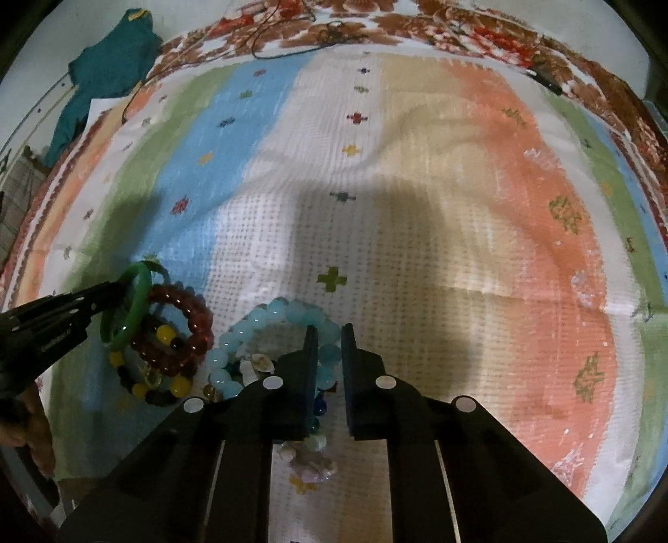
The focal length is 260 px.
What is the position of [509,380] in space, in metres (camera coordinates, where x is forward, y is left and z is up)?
(0.110, -0.099, -0.061)

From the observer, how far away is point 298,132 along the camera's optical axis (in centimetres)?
20.4

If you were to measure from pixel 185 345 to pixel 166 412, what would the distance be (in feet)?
0.167

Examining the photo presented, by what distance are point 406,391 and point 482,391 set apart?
0.074 m

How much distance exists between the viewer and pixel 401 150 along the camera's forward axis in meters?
0.178

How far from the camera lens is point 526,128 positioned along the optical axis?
195mm

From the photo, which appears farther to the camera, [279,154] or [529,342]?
[279,154]

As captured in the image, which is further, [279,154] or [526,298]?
[279,154]

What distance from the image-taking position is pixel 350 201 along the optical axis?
0.518 ft

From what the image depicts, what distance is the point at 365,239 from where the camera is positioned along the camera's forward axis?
0.147 meters

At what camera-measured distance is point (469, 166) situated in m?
0.168

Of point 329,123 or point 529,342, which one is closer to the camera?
point 529,342

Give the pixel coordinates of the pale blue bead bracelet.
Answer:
(267,317)

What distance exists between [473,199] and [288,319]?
0.475 ft

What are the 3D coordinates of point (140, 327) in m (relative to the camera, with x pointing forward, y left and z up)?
(0.141, 0.137, -0.039)

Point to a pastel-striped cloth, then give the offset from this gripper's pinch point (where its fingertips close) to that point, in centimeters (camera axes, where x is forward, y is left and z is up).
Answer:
(417, 208), offset (2.3, -5.2, 7.7)

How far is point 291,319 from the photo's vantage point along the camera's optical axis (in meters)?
0.132

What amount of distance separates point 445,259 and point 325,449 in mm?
124

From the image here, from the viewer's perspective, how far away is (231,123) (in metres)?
0.226
